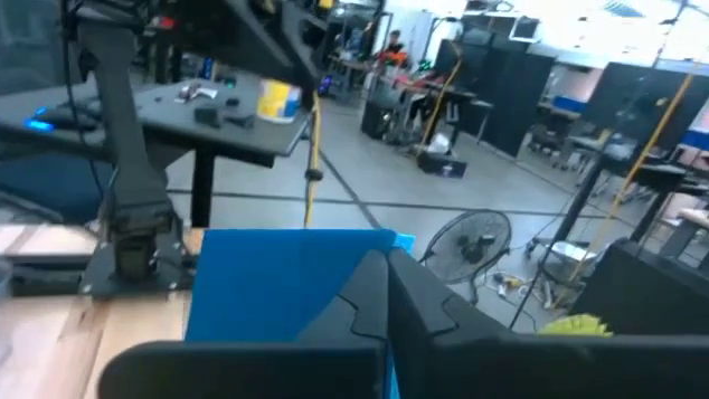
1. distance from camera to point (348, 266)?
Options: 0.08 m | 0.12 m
0.12 m
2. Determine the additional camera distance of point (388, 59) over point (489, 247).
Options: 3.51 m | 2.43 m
3.51 m
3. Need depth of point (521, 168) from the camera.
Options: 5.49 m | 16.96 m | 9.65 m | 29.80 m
5.49 m
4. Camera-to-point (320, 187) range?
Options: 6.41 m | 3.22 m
3.22 m
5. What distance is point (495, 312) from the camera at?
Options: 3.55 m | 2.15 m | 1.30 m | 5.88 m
2.15 m
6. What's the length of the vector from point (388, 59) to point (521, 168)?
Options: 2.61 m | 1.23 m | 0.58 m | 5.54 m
2.61 m
